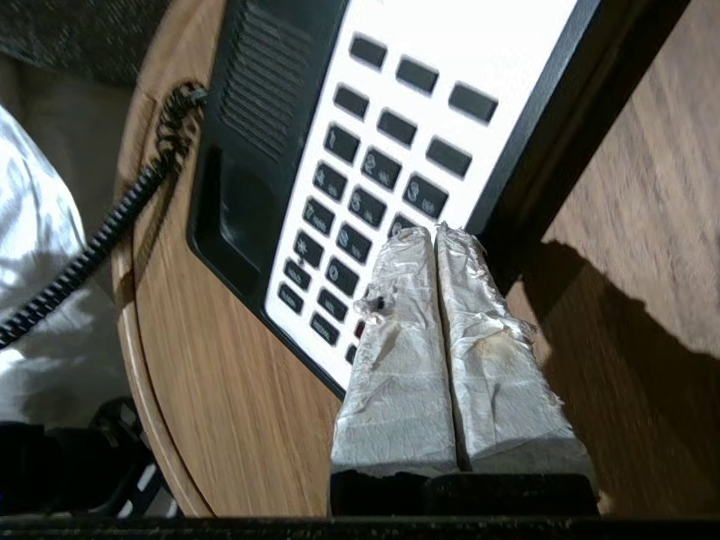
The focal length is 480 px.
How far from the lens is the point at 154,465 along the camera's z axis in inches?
22.95

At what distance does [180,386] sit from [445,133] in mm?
269

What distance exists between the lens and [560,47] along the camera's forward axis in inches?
4.84

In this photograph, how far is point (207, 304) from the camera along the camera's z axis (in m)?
0.309

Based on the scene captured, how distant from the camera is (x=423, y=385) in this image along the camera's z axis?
77 millimetres

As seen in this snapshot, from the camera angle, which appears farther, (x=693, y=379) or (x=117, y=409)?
(x=117, y=409)

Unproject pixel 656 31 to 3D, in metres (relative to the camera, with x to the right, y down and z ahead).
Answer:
(0.094, -0.076, 0.146)

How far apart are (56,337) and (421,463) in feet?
1.969

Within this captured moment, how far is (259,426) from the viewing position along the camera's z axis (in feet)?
0.941

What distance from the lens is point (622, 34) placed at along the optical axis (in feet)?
0.425

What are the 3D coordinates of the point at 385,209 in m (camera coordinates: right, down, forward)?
(0.009, -0.021, 0.168)

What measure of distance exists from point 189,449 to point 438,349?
0.300 meters

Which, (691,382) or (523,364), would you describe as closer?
(523,364)

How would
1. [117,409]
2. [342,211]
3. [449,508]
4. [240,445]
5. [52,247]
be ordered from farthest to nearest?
[117,409] → [52,247] → [240,445] → [342,211] → [449,508]

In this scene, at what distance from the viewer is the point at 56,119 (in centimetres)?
48.2

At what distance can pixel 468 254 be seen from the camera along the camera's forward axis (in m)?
0.106

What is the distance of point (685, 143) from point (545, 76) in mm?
58

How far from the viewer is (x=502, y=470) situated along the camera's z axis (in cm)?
6.5

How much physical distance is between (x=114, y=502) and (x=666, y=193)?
63.4cm

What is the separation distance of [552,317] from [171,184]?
0.254 m

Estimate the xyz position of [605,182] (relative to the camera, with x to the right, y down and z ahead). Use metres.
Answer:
(0.085, -0.030, 0.161)

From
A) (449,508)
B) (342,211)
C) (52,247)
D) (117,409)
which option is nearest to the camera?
(449,508)
